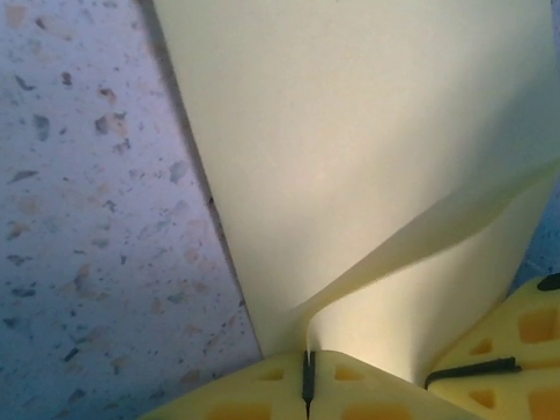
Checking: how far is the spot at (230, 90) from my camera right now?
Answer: The spot at (230, 90) has a depth from the camera of 7.8 cm.
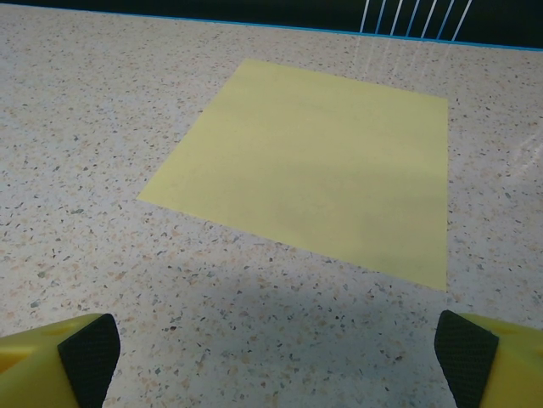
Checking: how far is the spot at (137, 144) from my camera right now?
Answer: The spot at (137, 144) has a depth from the camera of 25.0 cm.
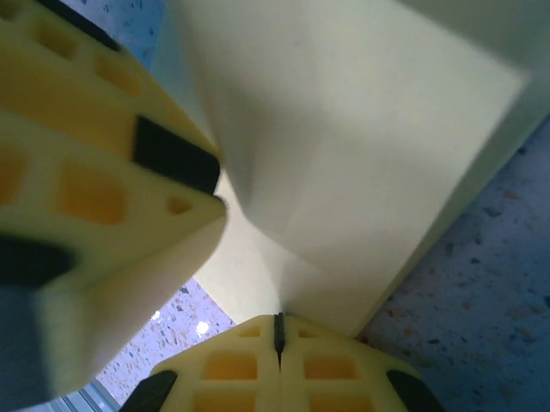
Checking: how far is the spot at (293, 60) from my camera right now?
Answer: The spot at (293, 60) has a depth from the camera of 7.3 cm.
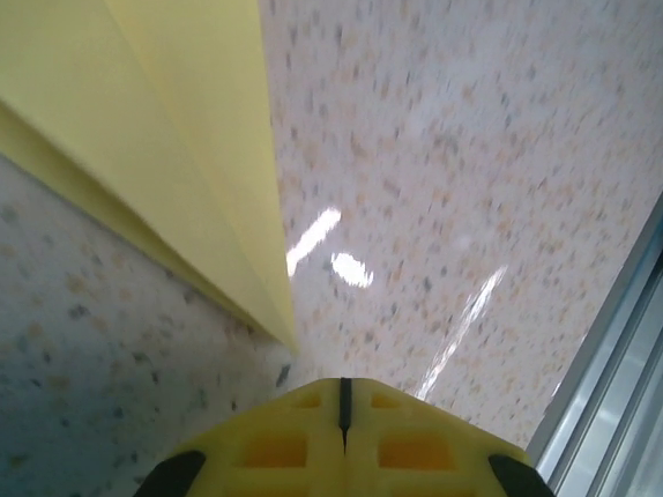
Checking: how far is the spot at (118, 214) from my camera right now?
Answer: The spot at (118, 214) has a depth from the camera of 8.3 cm.
